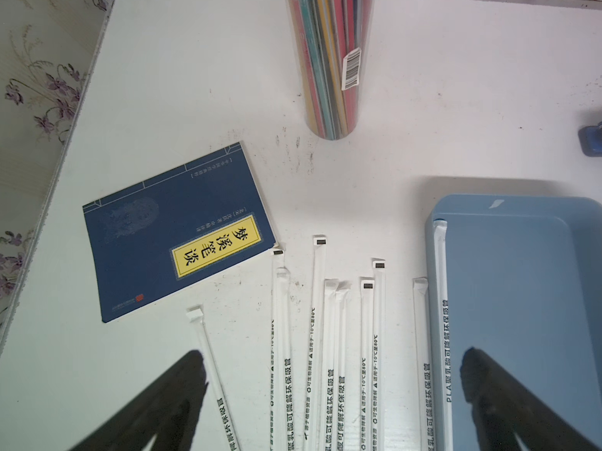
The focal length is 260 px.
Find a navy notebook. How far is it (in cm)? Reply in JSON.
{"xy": [175, 228], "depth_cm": 28.4}
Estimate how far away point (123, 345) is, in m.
0.264
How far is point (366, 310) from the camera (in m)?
0.275
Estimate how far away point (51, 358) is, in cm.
26.0
